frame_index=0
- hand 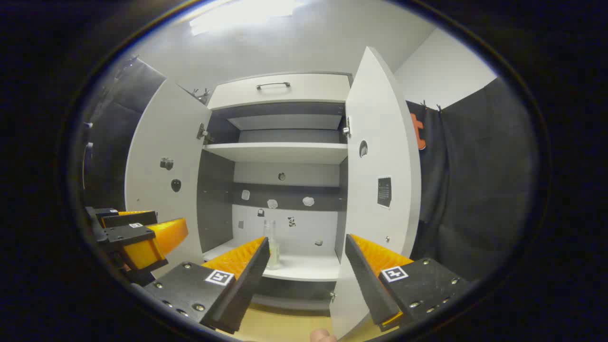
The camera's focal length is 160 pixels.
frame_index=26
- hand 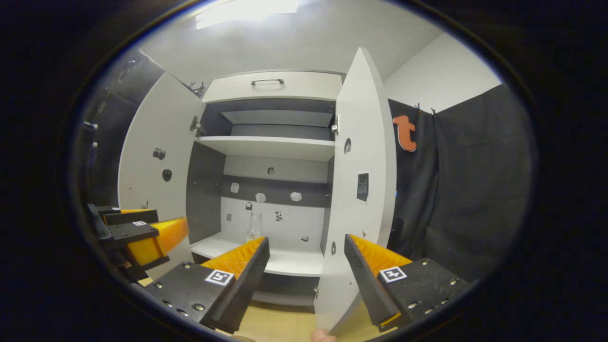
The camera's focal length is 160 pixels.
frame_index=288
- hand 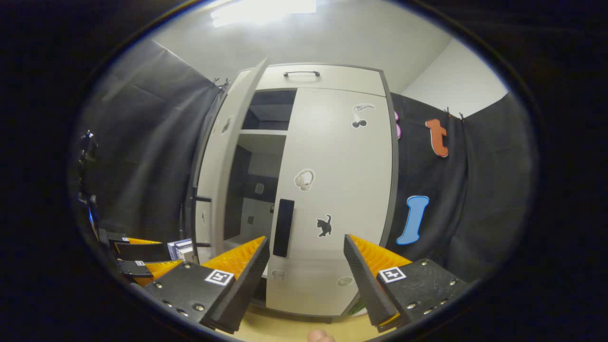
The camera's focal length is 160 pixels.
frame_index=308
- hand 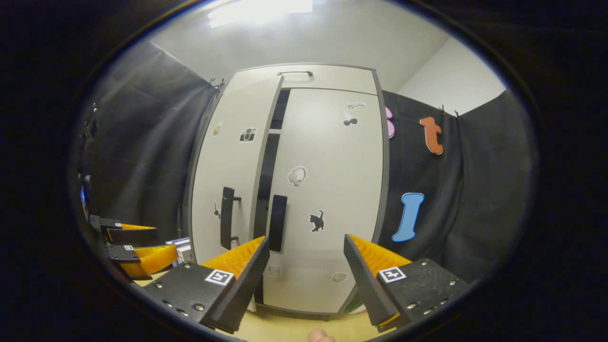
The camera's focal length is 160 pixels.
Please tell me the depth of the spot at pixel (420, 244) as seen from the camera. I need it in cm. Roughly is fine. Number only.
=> 63
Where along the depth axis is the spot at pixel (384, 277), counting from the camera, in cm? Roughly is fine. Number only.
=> 6
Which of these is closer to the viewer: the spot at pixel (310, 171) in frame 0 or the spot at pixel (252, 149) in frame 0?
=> spot at pixel (252, 149) in frame 0
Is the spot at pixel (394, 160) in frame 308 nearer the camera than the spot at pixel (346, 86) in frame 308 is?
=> no
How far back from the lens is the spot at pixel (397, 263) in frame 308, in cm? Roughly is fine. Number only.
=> 8
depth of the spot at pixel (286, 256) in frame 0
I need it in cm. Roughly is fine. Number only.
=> 56
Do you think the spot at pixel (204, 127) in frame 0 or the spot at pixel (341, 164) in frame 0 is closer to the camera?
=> spot at pixel (204, 127) in frame 0
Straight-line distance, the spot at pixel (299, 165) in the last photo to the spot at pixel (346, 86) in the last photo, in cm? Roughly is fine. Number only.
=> 30
